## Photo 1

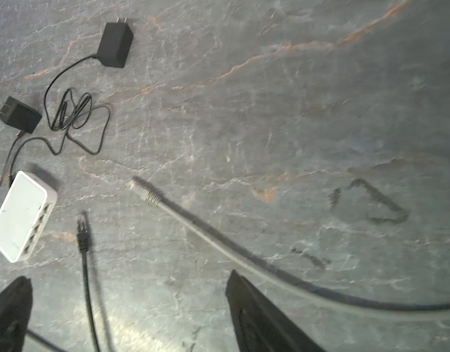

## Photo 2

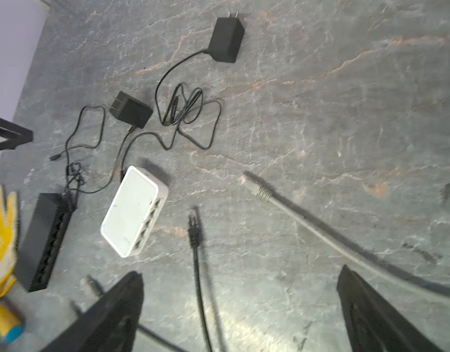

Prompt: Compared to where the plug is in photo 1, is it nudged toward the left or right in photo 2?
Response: right

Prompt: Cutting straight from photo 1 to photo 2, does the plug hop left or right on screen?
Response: right

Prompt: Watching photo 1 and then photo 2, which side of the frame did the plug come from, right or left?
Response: left

